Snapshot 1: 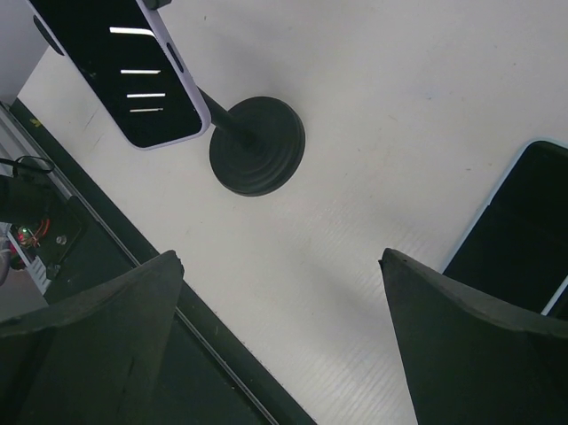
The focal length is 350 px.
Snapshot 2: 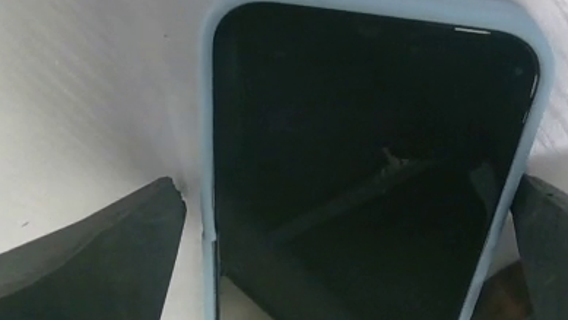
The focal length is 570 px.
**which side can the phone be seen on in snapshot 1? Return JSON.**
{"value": "left"}

